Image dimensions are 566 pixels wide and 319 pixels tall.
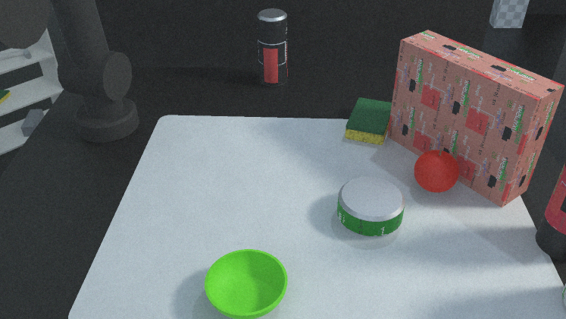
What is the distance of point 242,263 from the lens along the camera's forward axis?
0.59m

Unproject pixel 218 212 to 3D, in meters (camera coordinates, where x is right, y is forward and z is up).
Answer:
(-0.086, 0.677, -0.070)

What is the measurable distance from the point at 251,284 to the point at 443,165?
0.978 feet

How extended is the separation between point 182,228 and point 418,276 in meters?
0.30

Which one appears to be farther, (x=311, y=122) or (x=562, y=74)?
(x=562, y=74)

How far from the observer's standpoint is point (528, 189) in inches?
27.97

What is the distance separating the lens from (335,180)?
728 millimetres

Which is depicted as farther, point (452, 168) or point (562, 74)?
point (562, 74)

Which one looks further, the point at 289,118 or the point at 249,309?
the point at 289,118

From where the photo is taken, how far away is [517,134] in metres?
0.62

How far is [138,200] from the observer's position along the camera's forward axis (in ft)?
2.29

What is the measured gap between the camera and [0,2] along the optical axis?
41.9 centimetres

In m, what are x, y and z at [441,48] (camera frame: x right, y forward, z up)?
(0.216, 0.689, 0.151)

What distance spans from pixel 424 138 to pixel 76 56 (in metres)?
0.52

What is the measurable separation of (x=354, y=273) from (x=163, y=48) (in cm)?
71.7

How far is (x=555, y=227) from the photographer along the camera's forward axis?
59.2 cm

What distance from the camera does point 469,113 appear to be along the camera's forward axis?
66.4 centimetres
